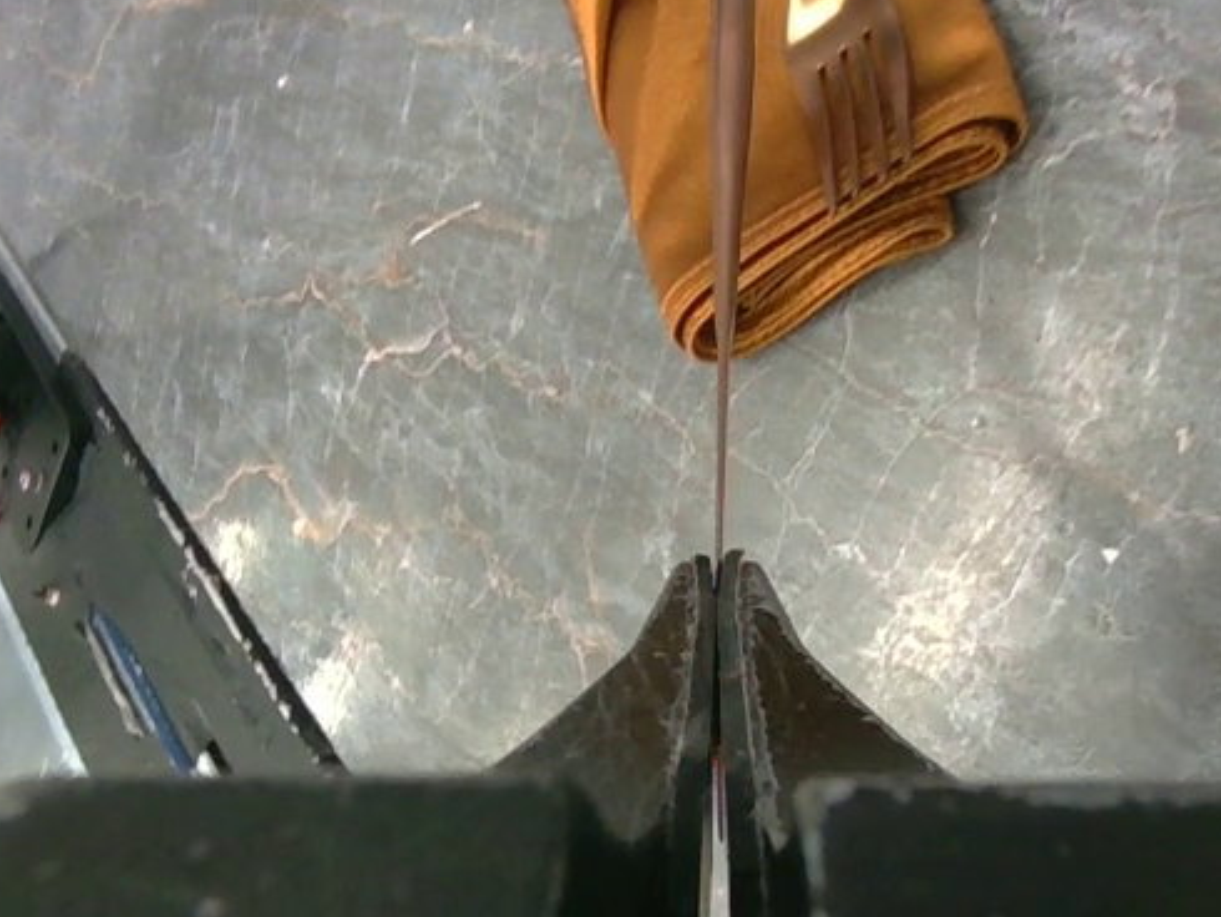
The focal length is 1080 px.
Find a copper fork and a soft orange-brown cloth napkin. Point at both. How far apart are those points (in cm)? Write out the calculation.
Copper fork: pixel (850, 71), depth ≈ 21.4 cm
Soft orange-brown cloth napkin: pixel (793, 270), depth ≈ 22.3 cm
Difference across the image ≈ 4.0 cm
Depth difference = 22.3 − 21.4 = 0.9 cm
Distance = √(difference across the image² + depth difference²) = √(4.0² + 0.9²) = 4.1 cm
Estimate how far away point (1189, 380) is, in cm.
18.9
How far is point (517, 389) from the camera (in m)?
0.30
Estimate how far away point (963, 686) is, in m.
0.21
